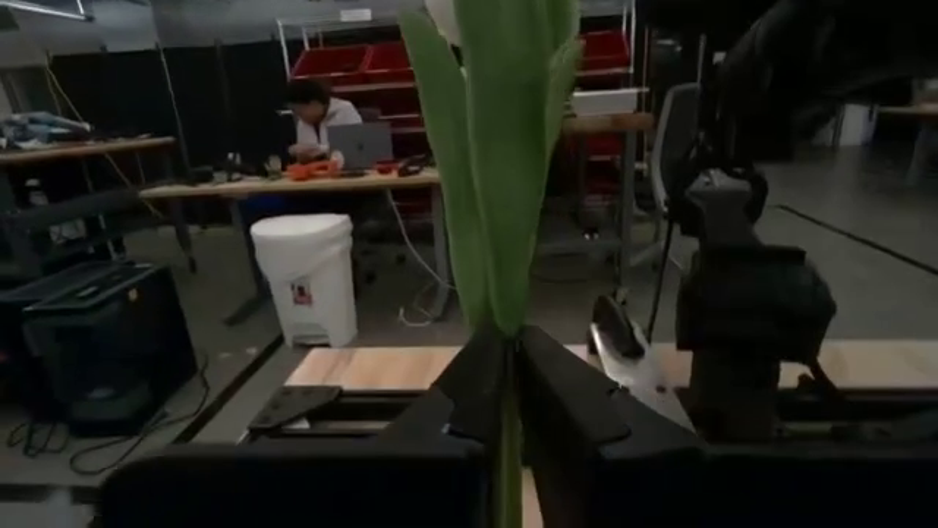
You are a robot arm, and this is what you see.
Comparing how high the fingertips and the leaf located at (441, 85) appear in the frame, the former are lower.
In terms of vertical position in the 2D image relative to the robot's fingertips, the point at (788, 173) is further up.
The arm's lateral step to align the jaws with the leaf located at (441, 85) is 0.017m left.
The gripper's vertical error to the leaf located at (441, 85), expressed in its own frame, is 0.057m up.
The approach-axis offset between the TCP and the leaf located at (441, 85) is 0.011m.
